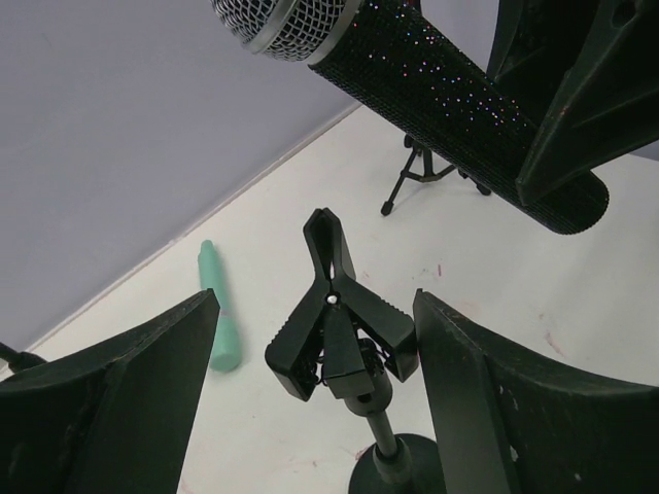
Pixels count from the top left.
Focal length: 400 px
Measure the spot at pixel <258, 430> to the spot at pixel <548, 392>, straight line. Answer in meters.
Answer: 0.429 meters.
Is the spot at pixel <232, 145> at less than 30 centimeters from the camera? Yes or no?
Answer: No.
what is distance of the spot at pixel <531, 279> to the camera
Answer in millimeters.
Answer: 482 millimeters.
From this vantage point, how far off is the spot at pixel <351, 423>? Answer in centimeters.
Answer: 41.9 centimeters.
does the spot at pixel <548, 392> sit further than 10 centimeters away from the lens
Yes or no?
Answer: No.
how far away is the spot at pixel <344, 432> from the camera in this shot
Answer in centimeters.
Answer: 41.4 centimeters.
